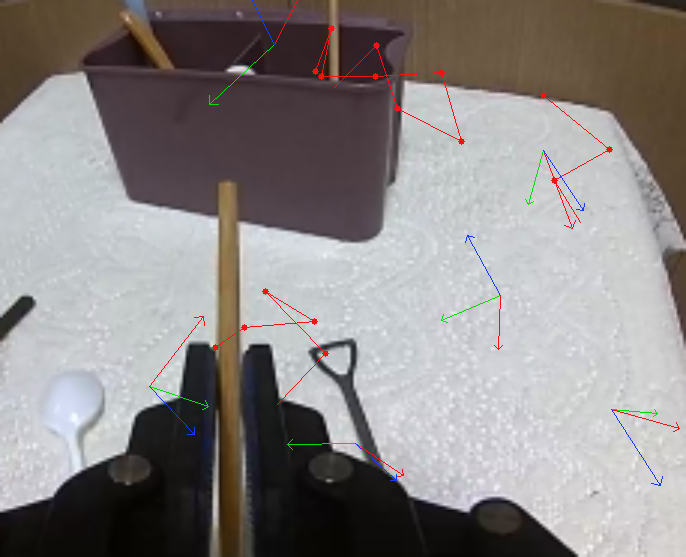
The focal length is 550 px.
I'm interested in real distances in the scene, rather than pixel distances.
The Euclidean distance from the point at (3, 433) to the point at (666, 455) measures 32.6 cm.
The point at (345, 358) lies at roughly 27.3 cm from the camera.
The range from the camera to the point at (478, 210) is 34.6 cm.
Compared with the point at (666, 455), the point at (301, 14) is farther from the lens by 8.9 cm.
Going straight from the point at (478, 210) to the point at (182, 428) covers 29.3 cm.
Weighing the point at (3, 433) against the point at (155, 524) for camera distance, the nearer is the point at (155, 524).
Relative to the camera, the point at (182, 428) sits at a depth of 8.4 cm.
